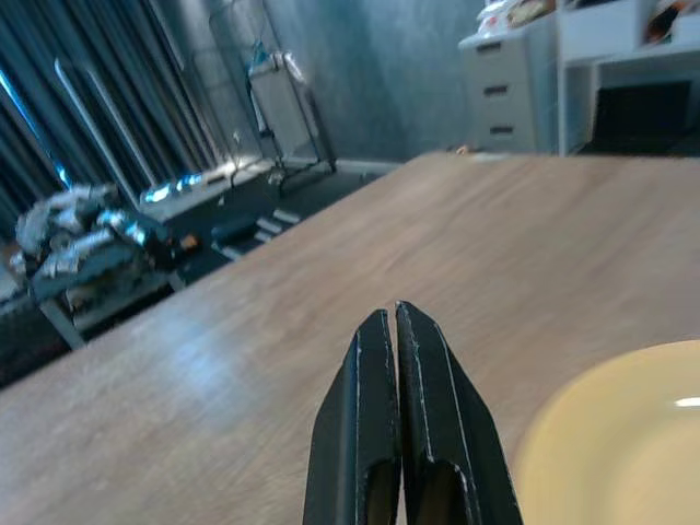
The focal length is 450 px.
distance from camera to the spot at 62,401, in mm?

Around 402 millimeters.

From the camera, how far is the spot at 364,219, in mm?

It's about 560 millimeters away.

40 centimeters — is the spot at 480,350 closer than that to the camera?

yes

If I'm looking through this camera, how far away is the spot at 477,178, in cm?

Maybe 55.7 centimeters.

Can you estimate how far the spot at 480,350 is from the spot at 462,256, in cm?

13.1 centimeters or so.

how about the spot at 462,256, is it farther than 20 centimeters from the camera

yes

